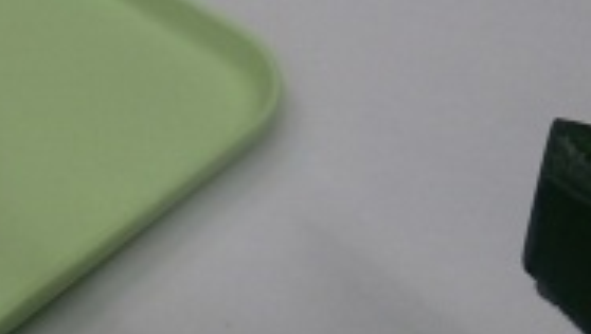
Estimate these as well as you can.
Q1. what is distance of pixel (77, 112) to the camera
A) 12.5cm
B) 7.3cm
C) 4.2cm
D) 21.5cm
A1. D

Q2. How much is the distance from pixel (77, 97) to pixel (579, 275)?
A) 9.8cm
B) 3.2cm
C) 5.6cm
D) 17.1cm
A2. D

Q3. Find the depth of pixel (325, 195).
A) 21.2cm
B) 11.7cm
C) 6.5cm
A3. A

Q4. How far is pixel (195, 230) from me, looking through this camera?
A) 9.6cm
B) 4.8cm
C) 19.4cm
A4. C

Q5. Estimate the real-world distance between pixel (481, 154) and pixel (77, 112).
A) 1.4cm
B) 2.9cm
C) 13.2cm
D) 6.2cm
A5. C

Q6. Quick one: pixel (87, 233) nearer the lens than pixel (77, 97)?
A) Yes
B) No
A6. A

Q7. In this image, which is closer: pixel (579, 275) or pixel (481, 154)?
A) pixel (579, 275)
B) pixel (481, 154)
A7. A

